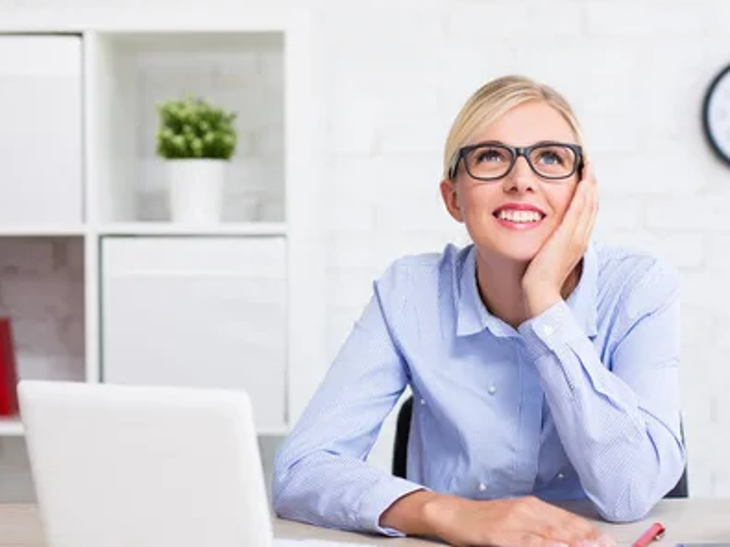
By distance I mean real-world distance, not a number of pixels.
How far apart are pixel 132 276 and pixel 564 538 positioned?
1585 millimetres

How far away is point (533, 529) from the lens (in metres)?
1.29

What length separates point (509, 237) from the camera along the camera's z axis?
1.71 m

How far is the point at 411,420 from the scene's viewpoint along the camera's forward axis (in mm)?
1947

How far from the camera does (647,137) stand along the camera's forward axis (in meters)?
2.93

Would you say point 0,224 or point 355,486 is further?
point 0,224

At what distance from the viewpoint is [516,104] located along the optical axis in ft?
5.67

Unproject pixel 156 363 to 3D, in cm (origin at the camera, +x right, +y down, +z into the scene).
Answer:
(-44, 19, 267)

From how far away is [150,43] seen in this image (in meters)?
2.84

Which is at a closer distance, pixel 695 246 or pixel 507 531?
pixel 507 531

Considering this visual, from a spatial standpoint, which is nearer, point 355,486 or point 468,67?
point 355,486

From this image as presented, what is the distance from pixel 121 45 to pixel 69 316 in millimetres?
662

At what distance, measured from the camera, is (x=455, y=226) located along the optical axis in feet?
9.69

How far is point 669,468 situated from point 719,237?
1488 mm

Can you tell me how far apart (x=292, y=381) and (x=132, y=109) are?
0.79m

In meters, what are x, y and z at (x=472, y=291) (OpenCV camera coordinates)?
(0.15, 0.02, 1.78)

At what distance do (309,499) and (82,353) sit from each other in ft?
5.27

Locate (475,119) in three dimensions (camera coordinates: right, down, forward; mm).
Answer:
(153, -213, 1736)

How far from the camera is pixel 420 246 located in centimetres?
296

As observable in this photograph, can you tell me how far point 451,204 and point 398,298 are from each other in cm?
16

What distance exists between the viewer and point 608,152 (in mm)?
2937
